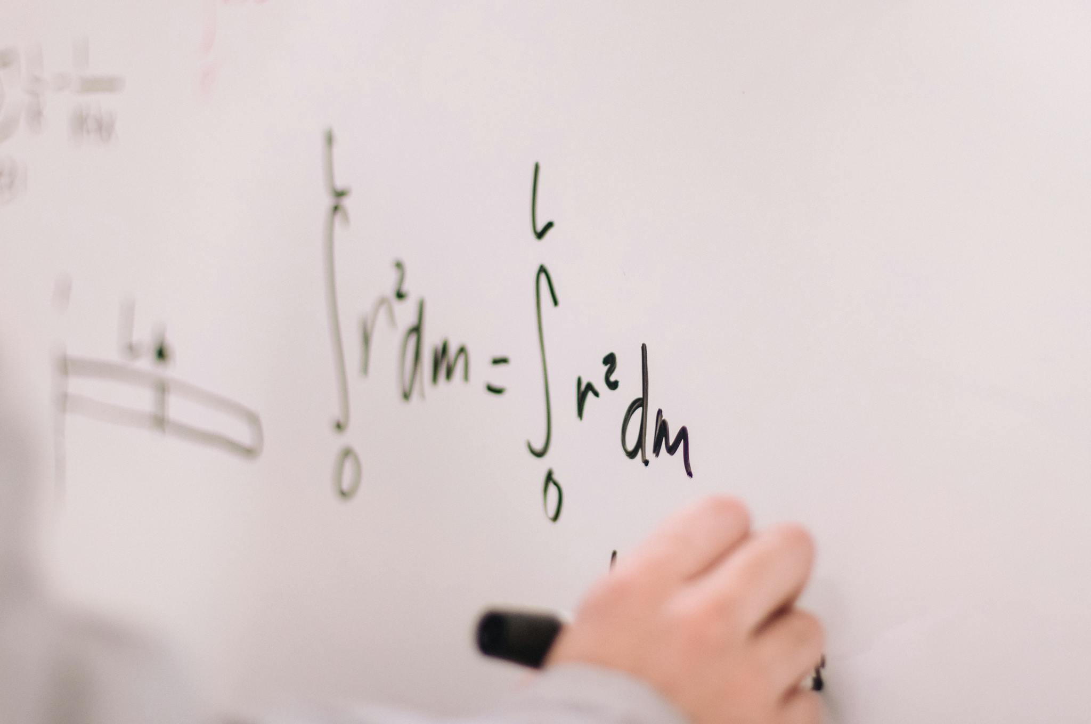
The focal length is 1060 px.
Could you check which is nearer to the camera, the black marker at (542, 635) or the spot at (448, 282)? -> the black marker at (542, 635)
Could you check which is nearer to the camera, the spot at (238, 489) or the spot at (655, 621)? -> the spot at (655, 621)
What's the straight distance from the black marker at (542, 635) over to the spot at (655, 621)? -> 0.061 meters
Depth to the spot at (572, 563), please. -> 0.453 meters
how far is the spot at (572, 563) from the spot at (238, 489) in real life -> 0.197 meters
